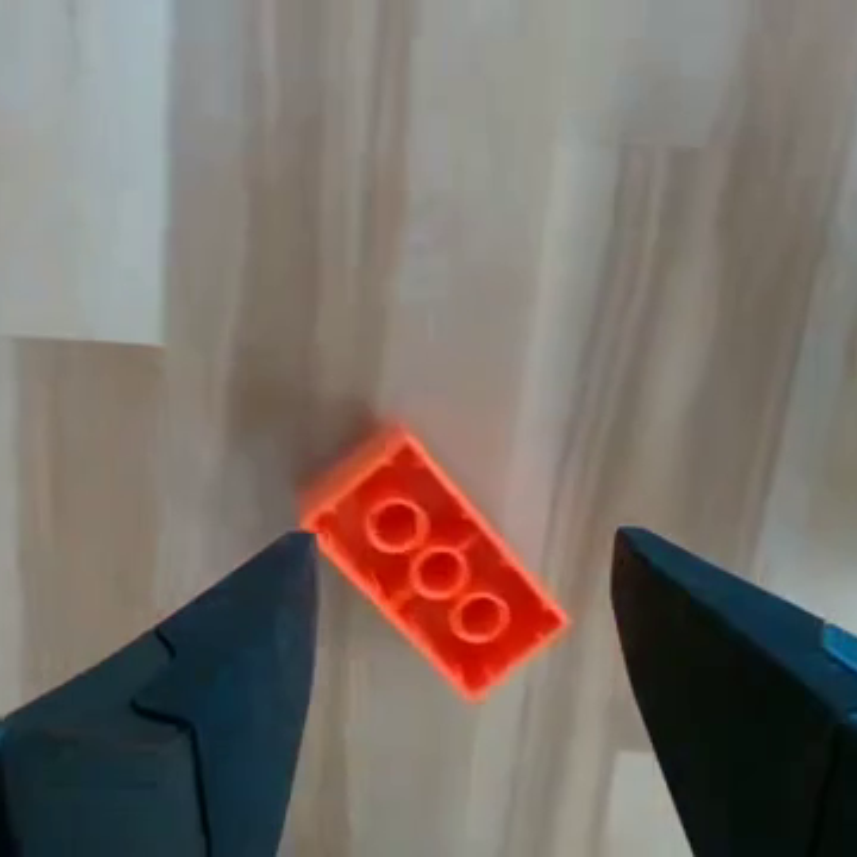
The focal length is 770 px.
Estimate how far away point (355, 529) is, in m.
0.17
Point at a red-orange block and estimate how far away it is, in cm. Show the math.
Position in the image: (432, 591)
Edge pixels: (379, 608), (483, 518)
Apparent span = √((483 - 379)² + (608 - 518)²) = 138 px
True span ≈ 3.1 cm
Distance from the camera = focal length · true span / apparent span = 770 · 3.1 / 138 = 17.3 cm
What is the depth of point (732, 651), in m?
0.07
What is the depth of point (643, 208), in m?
0.19
